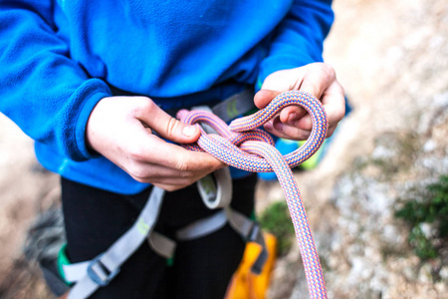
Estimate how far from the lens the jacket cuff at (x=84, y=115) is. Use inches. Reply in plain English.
The distance between the lens and the jacket cuff at (x=84, y=115) is 20.6in.
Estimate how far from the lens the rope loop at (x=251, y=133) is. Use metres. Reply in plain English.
The camera is separated from the rope loop at (x=251, y=133) by 0.575m.
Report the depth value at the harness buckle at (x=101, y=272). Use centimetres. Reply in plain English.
The harness buckle at (x=101, y=272) is at a depth of 62.9cm.
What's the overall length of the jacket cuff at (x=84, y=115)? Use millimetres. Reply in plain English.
From one end to the other, the jacket cuff at (x=84, y=115) is roughly 95mm.
